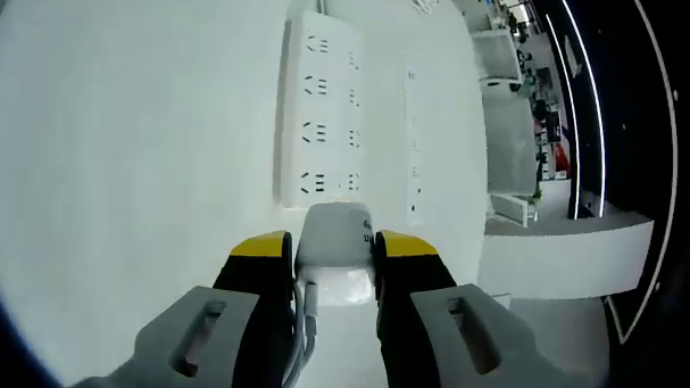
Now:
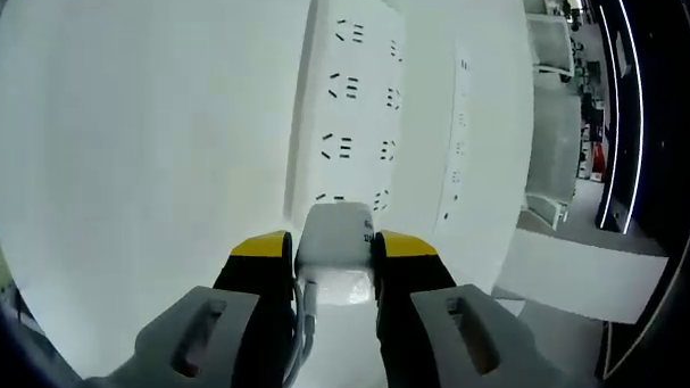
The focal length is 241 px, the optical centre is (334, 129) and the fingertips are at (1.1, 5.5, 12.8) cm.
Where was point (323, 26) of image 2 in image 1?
[297, 42]
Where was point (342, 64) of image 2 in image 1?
[313, 69]
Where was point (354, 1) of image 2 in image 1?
[320, 21]
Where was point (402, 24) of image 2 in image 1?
[358, 40]
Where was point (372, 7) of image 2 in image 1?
[334, 26]
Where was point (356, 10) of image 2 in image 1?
[322, 28]
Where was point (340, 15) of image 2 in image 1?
[310, 32]
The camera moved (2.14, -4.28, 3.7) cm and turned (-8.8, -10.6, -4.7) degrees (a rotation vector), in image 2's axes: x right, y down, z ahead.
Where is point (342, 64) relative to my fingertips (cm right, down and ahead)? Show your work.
In image 1: (313, 69)
Lens distortion: small
Without the rotation = (313, 69) rotated by (8.8, 10.6, 4.7) degrees = (365, 28)
Parallax in y = 28 - 64 = -36 px
Pixels from centre = 28 - 129 = -101 px
Depth = (focal length * move down - pixels from centre * move ahead) / parallax = (241 * (-4.28) - (-101) * 3.7) / (-36) = (-1031.48 - (-373.7)) / (-36) = -657.78 / (-36) = 18.3 cm
Right of the camera ~ 0.7 cm
Down from the camera ~ -5.1 cm
Offset = (right, down, depth) - fingertips = (0.7, -5.1, 18.3) - (1.1, 5.5, 12.8) = (-0.4, -10.6, 5.5) cm
Between the fingers? no
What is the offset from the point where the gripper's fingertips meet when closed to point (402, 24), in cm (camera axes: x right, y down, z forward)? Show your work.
In image 1: (358, 40)
Lens distortion: too large to triangulate
Depth ~ 21.5 cm
Right of the camera ~ 6.8 cm
Down from the camera ~ -10.4 cm
Offset = (right, down, depth) - fingertips = (6.8, -10.4, 21.5) - (1.1, 5.5, 12.8) = (5.7, -15.9, 8.7) cm
Between the fingers? no
